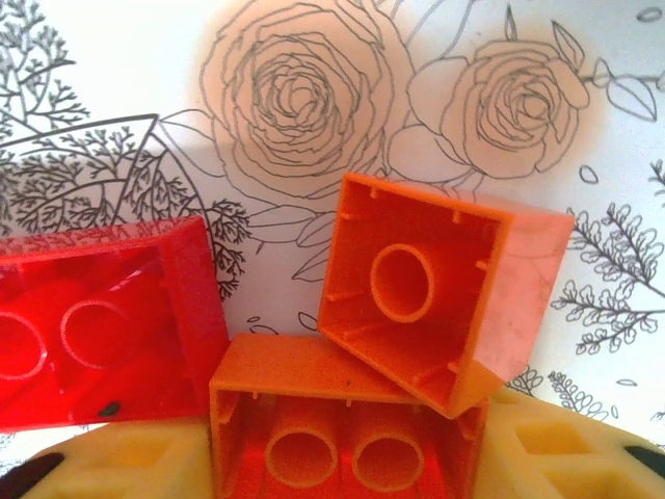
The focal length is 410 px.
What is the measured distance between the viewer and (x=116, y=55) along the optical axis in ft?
0.249

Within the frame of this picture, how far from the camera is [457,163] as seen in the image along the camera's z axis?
81 mm

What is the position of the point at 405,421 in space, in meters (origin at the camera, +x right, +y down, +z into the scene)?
(0.013, 0.032, 0.076)

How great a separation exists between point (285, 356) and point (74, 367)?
3.8 cm

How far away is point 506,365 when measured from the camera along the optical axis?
71mm

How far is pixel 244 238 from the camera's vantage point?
0.279 ft

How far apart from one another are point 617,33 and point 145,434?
0.368 ft

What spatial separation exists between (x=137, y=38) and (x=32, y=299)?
0.166 ft

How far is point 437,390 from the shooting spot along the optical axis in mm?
66

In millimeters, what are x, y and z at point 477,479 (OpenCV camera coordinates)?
(25, 40, 70)

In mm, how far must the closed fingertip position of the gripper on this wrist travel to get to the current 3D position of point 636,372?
69

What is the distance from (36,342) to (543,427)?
9.0cm

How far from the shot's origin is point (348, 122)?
79mm

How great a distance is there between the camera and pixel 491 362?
65mm

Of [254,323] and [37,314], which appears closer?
[37,314]

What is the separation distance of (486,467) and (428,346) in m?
0.021

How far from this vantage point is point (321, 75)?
7.7cm

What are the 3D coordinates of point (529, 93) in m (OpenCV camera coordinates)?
(0.037, -0.030, 0.078)

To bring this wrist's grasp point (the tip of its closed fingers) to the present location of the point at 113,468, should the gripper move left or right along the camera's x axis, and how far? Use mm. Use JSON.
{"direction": "left", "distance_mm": 35}

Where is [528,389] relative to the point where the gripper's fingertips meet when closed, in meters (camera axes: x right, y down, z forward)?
(0.044, -0.003, 0.001)

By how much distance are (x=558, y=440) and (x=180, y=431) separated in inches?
2.57

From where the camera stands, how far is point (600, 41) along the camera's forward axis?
0.075 m
